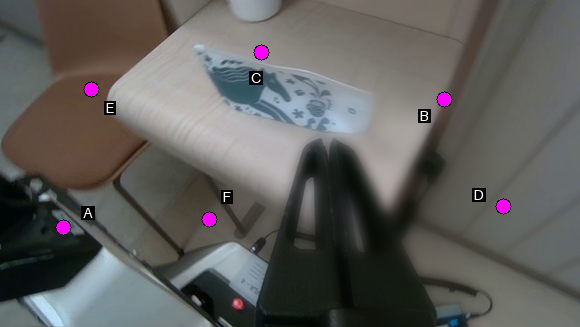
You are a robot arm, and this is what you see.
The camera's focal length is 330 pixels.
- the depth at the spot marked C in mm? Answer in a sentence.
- The image puts the spot marked C at a depth of 535mm.
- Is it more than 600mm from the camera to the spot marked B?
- No
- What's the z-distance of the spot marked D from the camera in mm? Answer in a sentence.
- The spot marked D is at a depth of 722mm.
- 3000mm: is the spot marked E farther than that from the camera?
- No
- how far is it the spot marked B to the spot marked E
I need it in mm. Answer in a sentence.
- A string stretched from the spot marked B to the spot marked E would measure 1038mm.
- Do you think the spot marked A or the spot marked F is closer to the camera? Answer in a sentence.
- Between the spot marked A and the spot marked F, the one that comes first in depth is the spot marked A.
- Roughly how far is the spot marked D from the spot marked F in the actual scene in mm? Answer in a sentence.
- Taking depth into account, the spot marked D and the spot marked F are 975mm apart.
